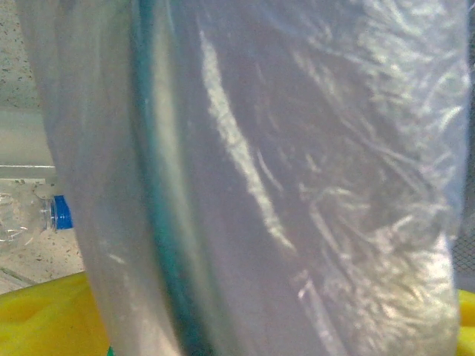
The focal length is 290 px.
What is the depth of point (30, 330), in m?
0.057
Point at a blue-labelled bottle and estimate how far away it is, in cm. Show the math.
Location: (28, 214)
Opposite edges: (20, 188), (36, 237)
Span in pixels = √((36 − 20)² + (237 − 188)²) = 52 px
Actual span ≈ 4.6 cm
Distance from the camera = focal length × actual span / span in pixels = 290 × 4.6 / 52 = 25.7 cm
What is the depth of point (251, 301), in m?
0.046
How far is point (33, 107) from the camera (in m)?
0.274
